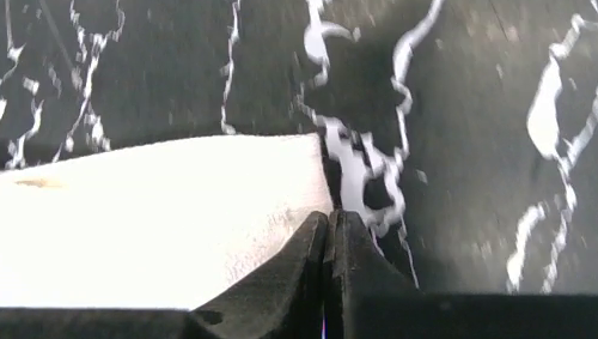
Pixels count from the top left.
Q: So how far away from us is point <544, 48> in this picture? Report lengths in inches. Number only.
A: 5.4
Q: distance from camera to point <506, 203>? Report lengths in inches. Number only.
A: 5.9
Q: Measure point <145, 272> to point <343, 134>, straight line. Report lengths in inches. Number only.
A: 3.1
